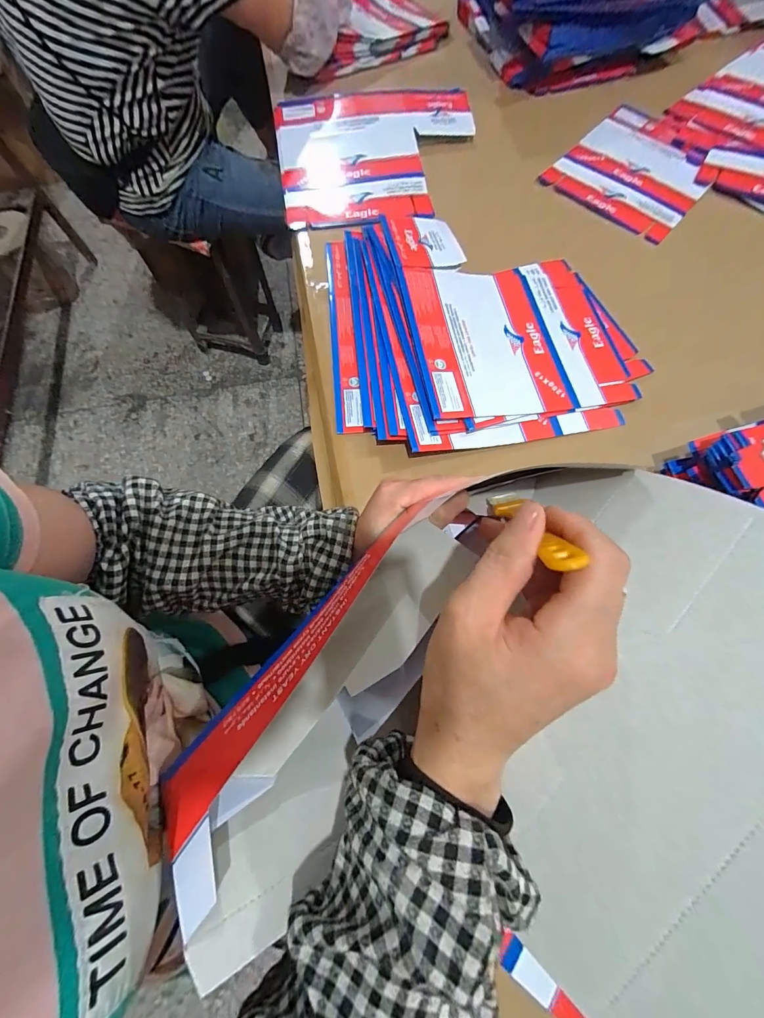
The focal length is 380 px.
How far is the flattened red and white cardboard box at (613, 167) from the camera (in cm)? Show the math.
Edges: (584, 136), (676, 226)
True span ≈ 22.2 cm
Apparent span = √((676 − 584)² + (226 − 136)²) = 129 px
Distance from the camera = focal length × true span / apparent span = 380 × 22.2 / 129 = 65.4 cm
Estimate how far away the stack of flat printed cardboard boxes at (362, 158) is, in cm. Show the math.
Edges: (278, 156), (475, 132)
True span ≈ 33.9 cm
Apparent span = √((475 − 278)² + (156 − 132)²) = 198 px
Distance from the camera = focal length × true span / apparent span = 380 × 33.9 / 198 = 65.1 cm
